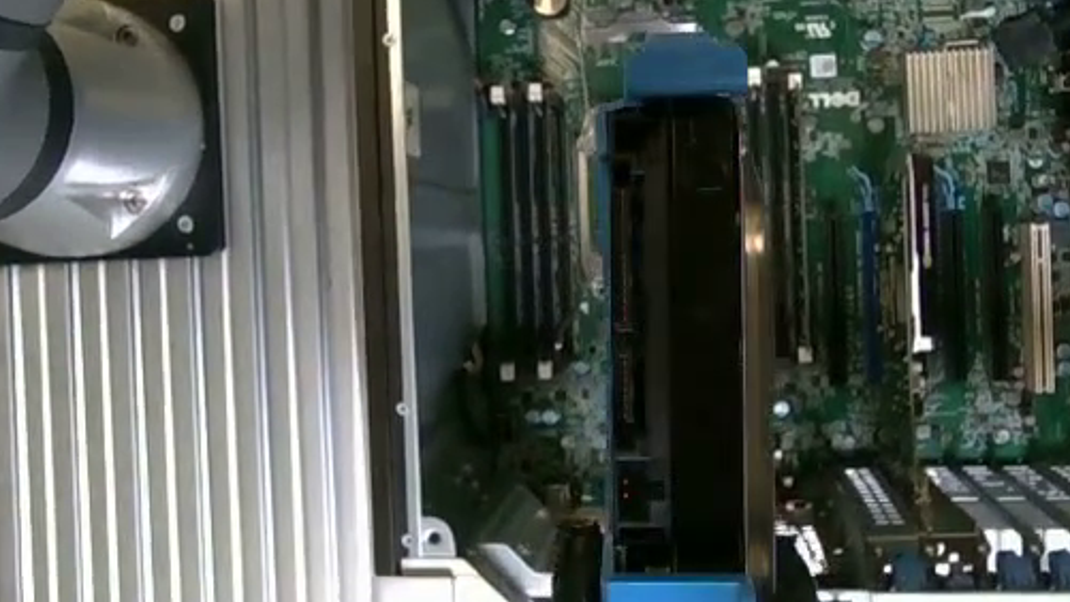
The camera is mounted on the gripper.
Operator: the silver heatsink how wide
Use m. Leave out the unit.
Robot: 0.045
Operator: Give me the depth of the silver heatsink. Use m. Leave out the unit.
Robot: 0.433
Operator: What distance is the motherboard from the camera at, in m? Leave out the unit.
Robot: 0.444
